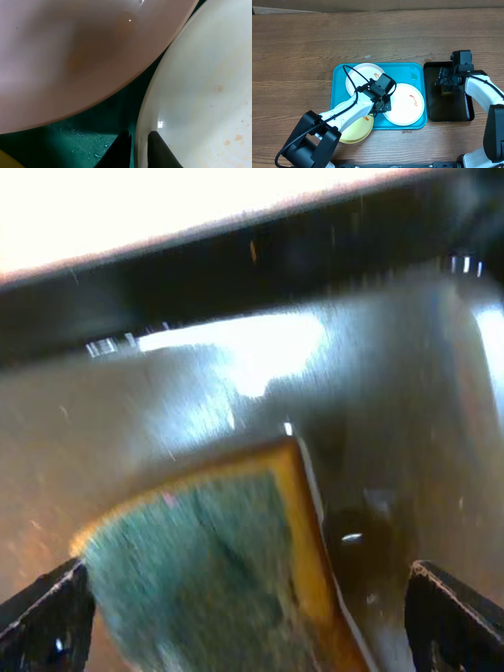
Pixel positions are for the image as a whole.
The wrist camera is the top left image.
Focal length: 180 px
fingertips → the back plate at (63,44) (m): 0.062
